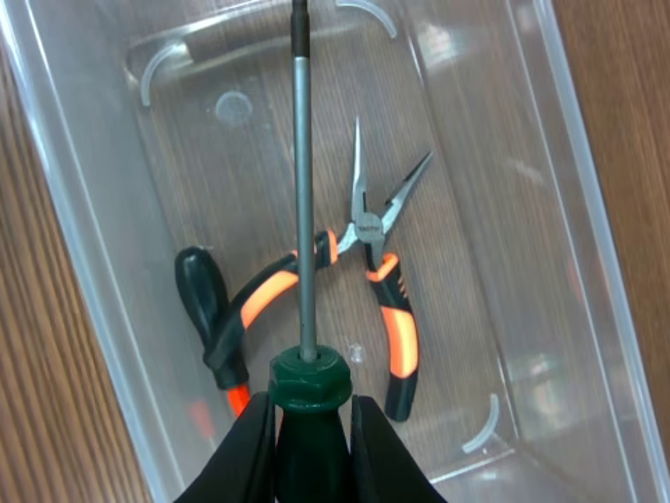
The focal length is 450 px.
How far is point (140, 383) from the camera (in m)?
0.252
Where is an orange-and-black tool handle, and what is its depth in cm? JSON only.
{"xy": [387, 280], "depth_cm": 24.0}
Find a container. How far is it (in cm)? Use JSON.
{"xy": [154, 77], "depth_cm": 24.6}
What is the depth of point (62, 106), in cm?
24.2
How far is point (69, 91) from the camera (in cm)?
24.2
